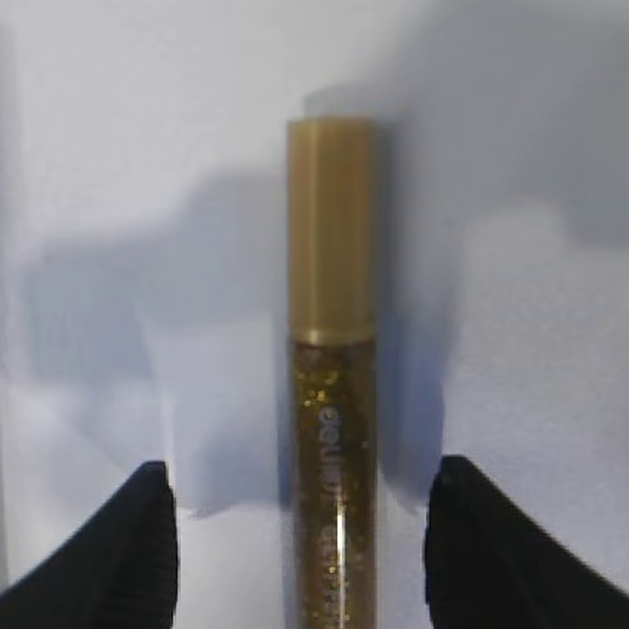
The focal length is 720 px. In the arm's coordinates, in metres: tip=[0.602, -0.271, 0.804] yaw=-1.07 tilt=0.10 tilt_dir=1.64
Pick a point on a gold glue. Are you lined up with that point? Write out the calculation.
Gold glue: pixel (332, 416)
Where the gripper would land: (297, 479)
Gap right in the image ≈ 0.006 m
Gap up in the image ≈ 0.015 m
Image right, in the arm's axes = (cos(yaw), sin(yaw)) = (cos(-1.07), sin(-1.07)) = (0.480, -0.877)
Image up, in the arm's axes = (-sin(yaw), cos(yaw)) = (0.877, 0.480)
Move = gap right · image right + gap up · image up = 0.006 · (0.480, -0.877) + 0.015 · (0.877, 0.480) = (0.016, 0.002) m
Goal = tip + move = (0.602, -0.271) + (0.016, 0.002) = (0.618, -0.269) m
Length of the move = √(0.016² + 0.002²) = 0.016 m
Lined up (within 0.02 m)? 0.016 < 0.02, so yes
